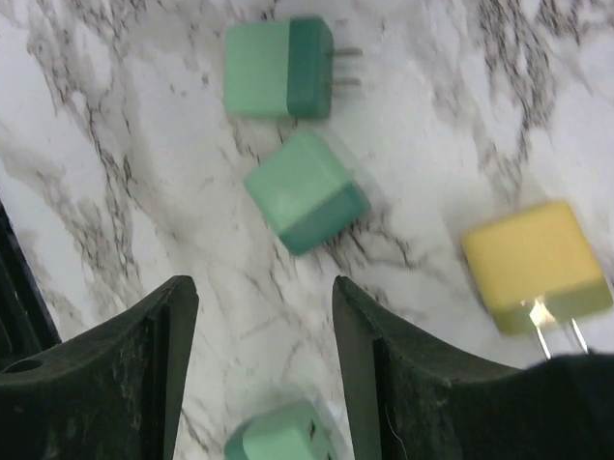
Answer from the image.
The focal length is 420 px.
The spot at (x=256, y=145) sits 21.6 cm from the camera.
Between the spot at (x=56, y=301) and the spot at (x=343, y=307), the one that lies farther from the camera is the spot at (x=56, y=301).
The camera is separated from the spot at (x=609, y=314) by 18.4 cm.
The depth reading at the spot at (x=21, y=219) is 26.3 cm.
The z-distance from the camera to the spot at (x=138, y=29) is 22.8 cm.
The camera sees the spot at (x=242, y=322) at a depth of 22.8 cm.
